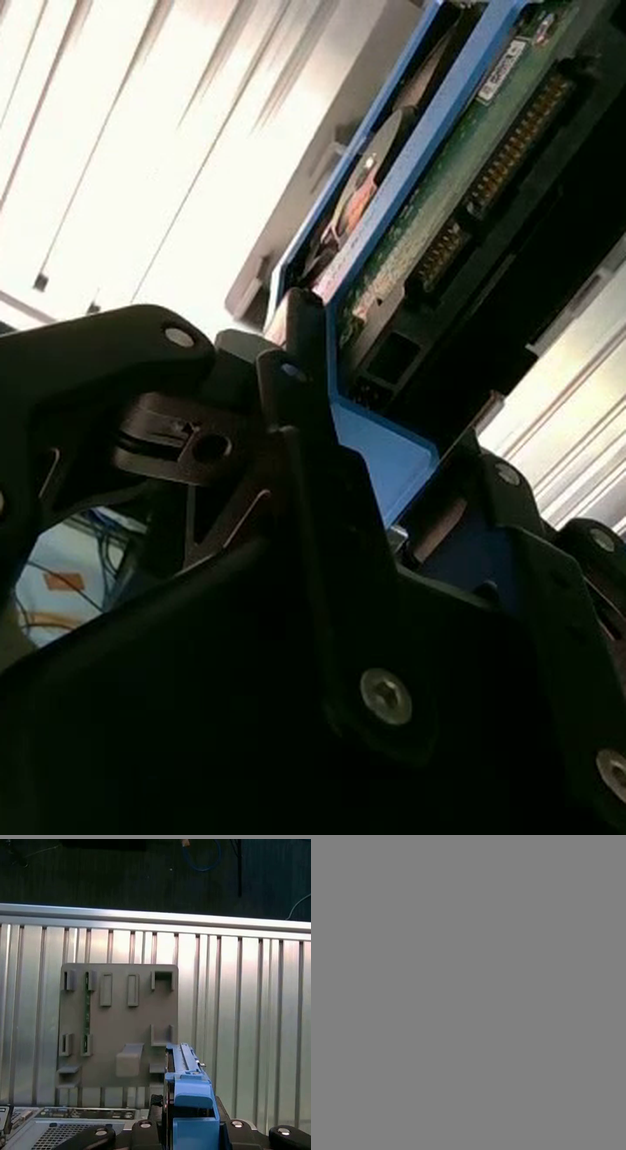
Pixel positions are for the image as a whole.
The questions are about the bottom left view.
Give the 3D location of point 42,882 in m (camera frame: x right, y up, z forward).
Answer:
(-0.564, 0.562, 1.318)

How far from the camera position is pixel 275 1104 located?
458mm

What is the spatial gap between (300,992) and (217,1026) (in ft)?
0.565

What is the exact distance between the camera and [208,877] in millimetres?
1323

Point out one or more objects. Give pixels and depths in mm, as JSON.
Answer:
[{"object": "grey fixture plate", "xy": [119, 1014], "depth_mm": 450}]

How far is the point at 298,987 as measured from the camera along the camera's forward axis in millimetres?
469

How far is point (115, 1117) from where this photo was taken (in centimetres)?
40.9

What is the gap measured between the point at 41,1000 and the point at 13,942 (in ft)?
0.370

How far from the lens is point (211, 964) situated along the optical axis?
470mm

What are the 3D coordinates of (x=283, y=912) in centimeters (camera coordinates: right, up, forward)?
(68.2, 43.8, 131.7)

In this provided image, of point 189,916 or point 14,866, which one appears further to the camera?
point 14,866

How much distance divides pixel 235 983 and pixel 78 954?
0.953ft

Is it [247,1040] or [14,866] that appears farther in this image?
[14,866]

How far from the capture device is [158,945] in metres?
0.470

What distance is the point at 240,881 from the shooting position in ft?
4.308

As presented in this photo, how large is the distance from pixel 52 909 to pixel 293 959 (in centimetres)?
45.6

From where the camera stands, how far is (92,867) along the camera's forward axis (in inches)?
52.11
